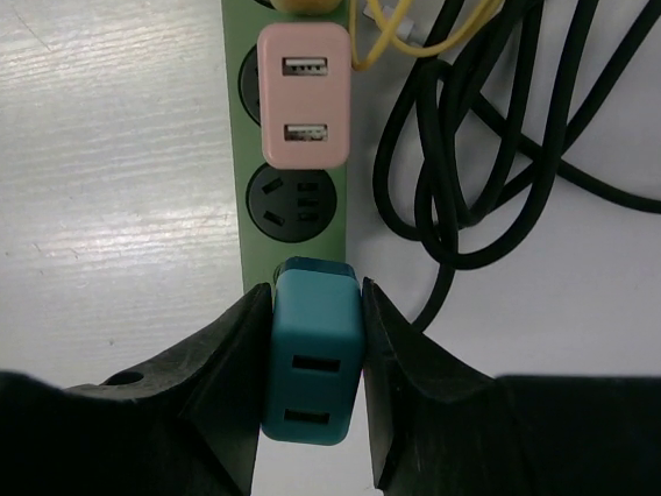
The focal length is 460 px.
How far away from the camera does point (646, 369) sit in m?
0.255

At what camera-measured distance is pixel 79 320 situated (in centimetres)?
23.6

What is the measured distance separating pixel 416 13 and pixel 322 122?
95mm

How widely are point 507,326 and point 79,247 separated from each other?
0.724 feet

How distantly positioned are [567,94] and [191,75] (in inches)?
5.96

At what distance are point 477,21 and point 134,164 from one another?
0.160 m

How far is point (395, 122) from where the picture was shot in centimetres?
18.9

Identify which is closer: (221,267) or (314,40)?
(314,40)

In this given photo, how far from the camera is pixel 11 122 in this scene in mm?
198

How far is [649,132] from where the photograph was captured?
204mm

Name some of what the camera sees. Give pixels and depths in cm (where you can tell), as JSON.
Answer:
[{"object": "pink adapter", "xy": [305, 97], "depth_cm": 12.2}, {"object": "teal plug", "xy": [312, 361]}, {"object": "empty socket", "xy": [291, 205], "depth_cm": 18.2}, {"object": "black cable", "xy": [497, 135]}]

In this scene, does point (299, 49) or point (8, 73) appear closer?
point (299, 49)

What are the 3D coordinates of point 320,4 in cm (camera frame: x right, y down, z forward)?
(-0.3, -6.8, 12.5)

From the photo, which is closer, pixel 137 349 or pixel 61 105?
pixel 61 105

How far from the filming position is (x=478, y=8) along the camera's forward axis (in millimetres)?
177

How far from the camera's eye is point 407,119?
0.652ft

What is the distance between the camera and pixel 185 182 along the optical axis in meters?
0.210

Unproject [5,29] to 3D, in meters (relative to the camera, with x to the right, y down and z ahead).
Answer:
(-0.134, -0.090, 0.184)
